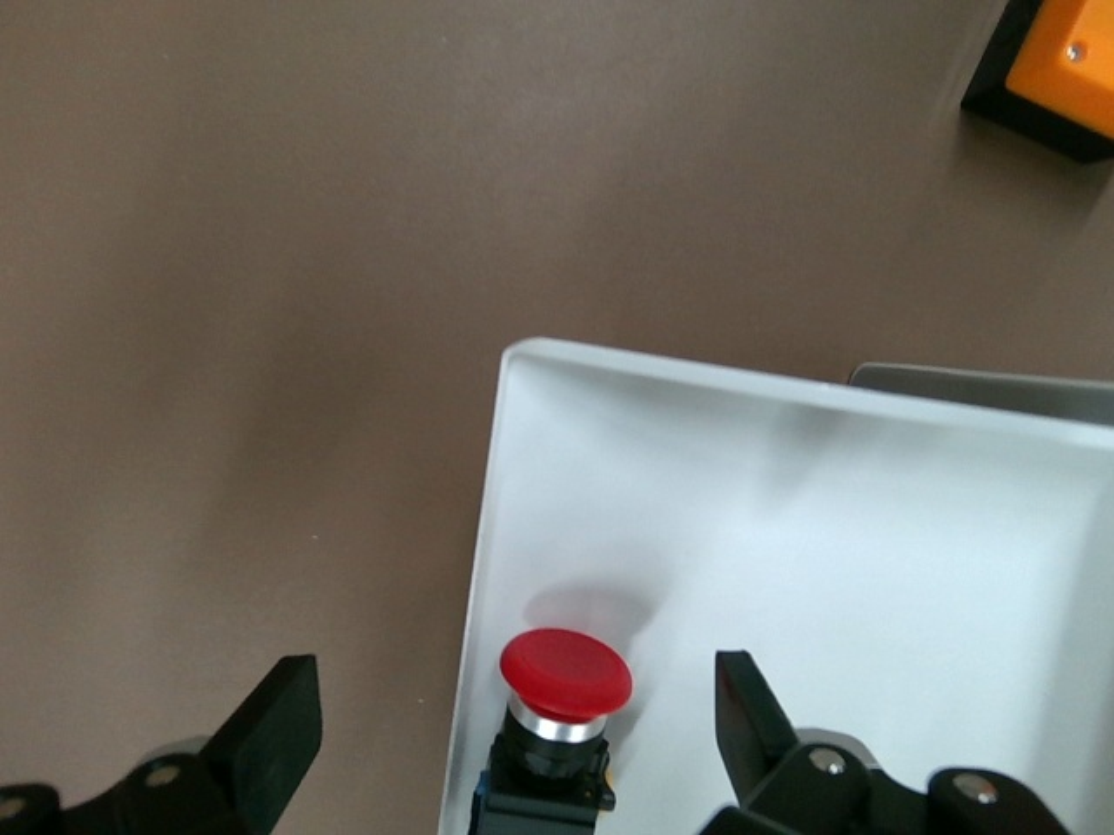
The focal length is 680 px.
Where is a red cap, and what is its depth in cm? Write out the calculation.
Pixel: (566, 674)
Endpoints: (502, 655), (629, 697)
Apparent size = √((629 − 502)² + (697 − 655)²) = 134 px
Physical size ≈ 3.8 cm
Distance = focal length × physical size / apparent size = 680 × 3.8 / 134 = 19.3 cm
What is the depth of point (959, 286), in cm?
35.0
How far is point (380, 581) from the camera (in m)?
0.361
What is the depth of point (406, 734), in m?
0.376
